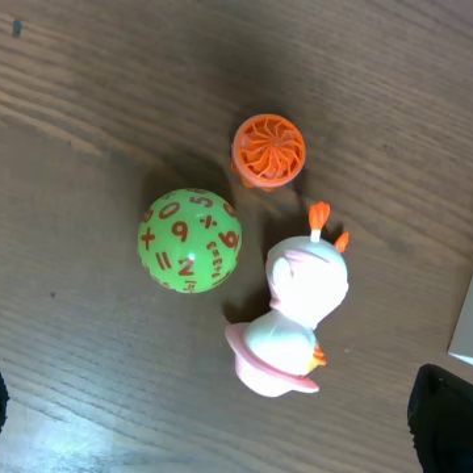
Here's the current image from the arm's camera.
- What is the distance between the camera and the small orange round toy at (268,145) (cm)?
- ~29.6 cm.
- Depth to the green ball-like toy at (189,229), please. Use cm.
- ~24.2 cm.
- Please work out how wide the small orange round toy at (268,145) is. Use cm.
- ~5.3 cm.
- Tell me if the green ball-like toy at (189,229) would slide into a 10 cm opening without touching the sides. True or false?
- True.
